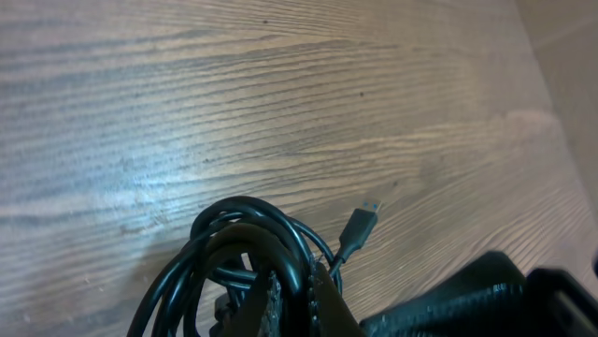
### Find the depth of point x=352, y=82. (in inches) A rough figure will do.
14 in.

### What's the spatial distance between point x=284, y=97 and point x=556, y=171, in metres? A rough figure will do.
0.62 m.

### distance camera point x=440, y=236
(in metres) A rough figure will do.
0.37 m.

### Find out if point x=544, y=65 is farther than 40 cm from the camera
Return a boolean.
True

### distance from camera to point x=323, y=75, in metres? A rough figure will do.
0.32 m.

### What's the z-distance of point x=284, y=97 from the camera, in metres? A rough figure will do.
0.29 m.

